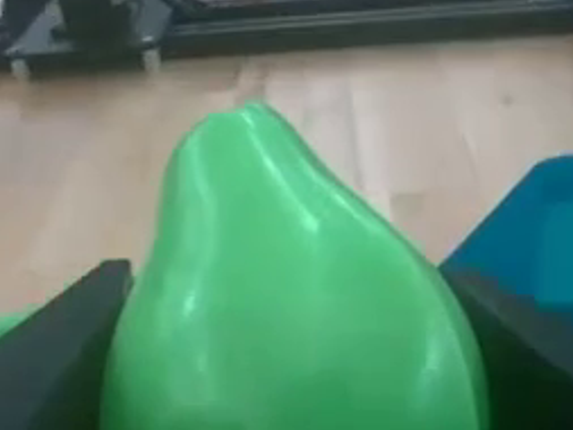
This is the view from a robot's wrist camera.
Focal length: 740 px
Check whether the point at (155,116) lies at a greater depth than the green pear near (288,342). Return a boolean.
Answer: true
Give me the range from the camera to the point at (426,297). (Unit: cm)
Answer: 8.1 centimetres
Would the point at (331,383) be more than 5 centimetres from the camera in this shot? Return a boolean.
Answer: true
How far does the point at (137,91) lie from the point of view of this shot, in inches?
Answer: 21.3 inches
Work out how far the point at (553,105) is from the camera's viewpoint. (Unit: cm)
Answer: 47.4 centimetres
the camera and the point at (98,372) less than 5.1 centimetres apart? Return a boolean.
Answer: false
